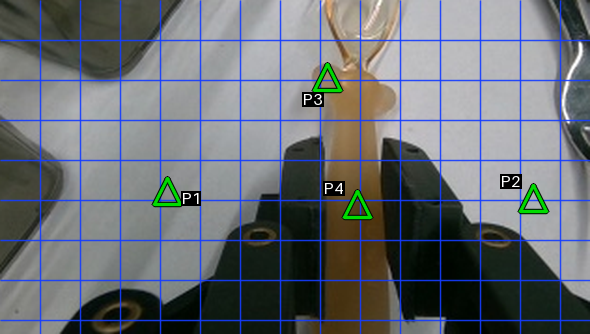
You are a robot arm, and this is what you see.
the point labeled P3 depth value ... 4.1 in
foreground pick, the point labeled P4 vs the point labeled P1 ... the point labeled P4
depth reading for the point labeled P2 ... 4.5 in
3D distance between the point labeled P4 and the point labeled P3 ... 1.4 in
